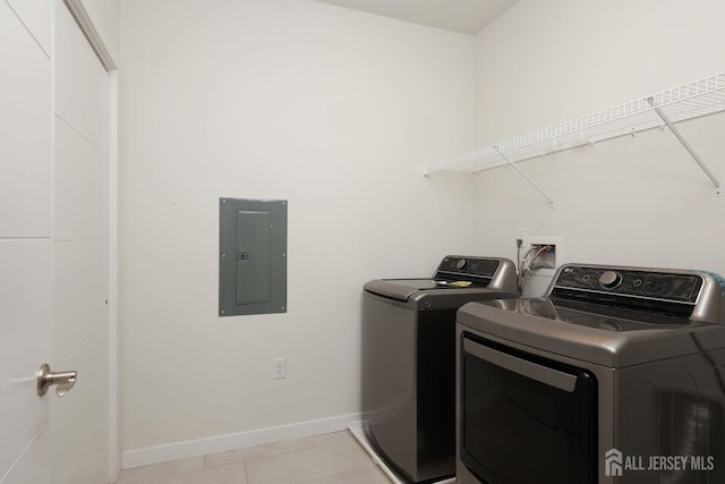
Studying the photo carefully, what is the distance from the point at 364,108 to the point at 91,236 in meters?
1.61

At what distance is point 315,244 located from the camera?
219 cm

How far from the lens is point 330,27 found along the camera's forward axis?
2221 millimetres

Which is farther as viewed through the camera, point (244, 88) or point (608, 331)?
point (244, 88)

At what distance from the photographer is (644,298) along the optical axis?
1.26 m

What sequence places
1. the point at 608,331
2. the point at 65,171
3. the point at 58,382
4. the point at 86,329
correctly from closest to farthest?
the point at 58,382 → the point at 608,331 → the point at 65,171 → the point at 86,329

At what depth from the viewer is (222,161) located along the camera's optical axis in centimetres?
201

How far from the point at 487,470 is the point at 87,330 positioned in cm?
157

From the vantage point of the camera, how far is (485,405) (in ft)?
4.17

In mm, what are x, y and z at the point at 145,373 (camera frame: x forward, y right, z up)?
(1877, -1116, -676)

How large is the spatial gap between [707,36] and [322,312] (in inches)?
82.2

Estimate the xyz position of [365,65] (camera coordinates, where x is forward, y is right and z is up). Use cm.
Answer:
(230, 2, 112)

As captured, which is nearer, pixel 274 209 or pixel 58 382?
pixel 58 382

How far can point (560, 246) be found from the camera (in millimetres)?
1876

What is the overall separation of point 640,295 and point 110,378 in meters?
2.25

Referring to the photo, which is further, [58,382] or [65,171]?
[65,171]

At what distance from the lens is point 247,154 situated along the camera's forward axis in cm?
205

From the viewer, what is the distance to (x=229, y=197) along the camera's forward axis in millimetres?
2020

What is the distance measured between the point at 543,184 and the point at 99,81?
221 centimetres

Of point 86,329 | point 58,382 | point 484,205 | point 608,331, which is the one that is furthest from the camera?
point 484,205

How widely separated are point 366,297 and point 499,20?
195 centimetres

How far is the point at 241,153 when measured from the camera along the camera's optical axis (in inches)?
80.5

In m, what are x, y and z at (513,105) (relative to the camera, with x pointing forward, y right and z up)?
(2.21, 0.92, 0.82)
